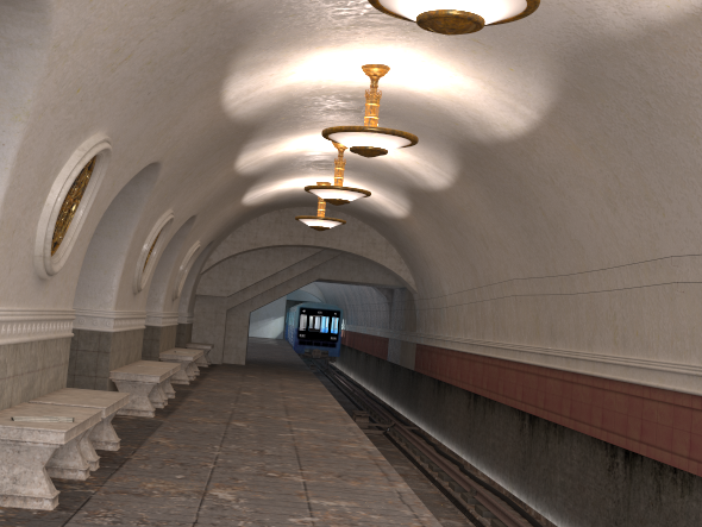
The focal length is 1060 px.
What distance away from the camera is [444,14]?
5966 mm

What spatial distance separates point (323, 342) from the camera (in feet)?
160

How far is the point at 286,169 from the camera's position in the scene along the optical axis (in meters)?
18.3

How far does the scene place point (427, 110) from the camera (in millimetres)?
12539

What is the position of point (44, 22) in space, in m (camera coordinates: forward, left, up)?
(5.60, 1.66, 1.31)

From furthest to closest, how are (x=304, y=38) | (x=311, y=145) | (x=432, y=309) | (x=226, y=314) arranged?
(x=226, y=314), (x=432, y=309), (x=311, y=145), (x=304, y=38)

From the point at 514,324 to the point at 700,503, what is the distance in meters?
6.83

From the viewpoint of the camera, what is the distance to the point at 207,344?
83.9 feet

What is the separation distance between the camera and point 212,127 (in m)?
11.8

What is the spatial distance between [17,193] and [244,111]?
212 inches

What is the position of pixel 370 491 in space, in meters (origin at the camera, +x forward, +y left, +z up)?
(8.52, -0.15, -1.83)

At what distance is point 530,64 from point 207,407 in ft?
23.8

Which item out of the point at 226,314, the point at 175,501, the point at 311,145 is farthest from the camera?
the point at 226,314

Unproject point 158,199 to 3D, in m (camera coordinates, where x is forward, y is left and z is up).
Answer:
(12.71, 2.34, 0.78)

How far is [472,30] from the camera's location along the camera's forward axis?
245 inches

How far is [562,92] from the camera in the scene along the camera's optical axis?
9.63 meters

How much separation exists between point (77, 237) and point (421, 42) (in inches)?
145

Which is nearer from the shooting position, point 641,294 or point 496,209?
point 641,294

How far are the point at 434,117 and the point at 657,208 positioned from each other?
150 inches

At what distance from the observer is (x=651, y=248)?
33.2ft

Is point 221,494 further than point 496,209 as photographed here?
No

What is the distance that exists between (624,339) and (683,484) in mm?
1924

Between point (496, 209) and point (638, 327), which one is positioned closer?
point (638, 327)
